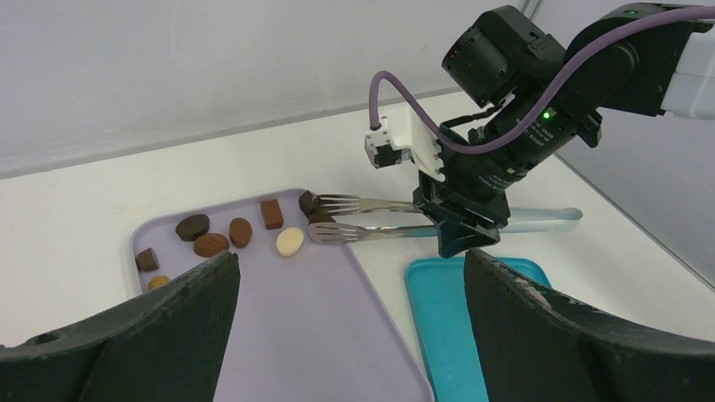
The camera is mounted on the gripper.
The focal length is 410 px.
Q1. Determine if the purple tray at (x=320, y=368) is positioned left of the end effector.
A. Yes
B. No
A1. A. Yes

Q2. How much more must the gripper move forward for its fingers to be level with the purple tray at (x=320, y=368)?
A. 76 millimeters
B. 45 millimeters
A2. B. 45 millimeters

